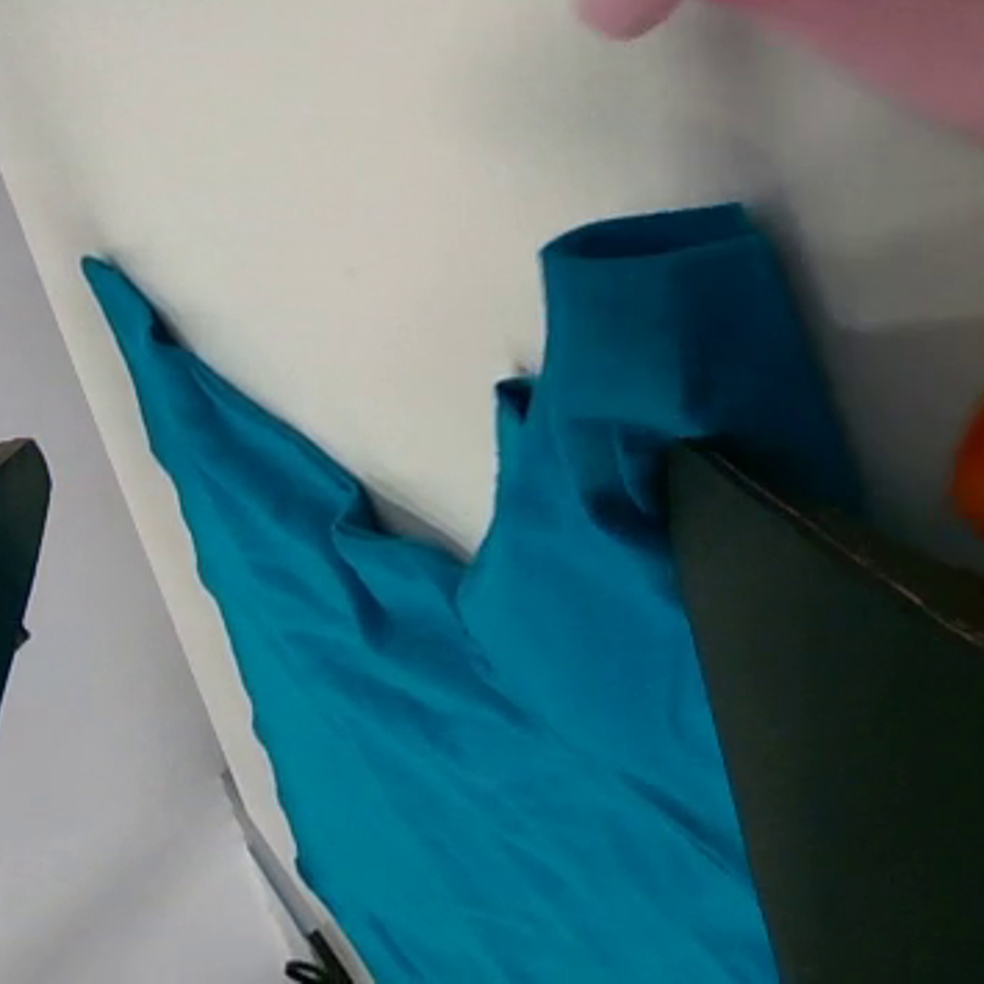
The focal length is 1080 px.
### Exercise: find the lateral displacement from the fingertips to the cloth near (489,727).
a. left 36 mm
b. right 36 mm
b

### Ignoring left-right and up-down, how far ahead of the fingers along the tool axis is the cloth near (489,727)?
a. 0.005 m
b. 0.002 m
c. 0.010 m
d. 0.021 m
d

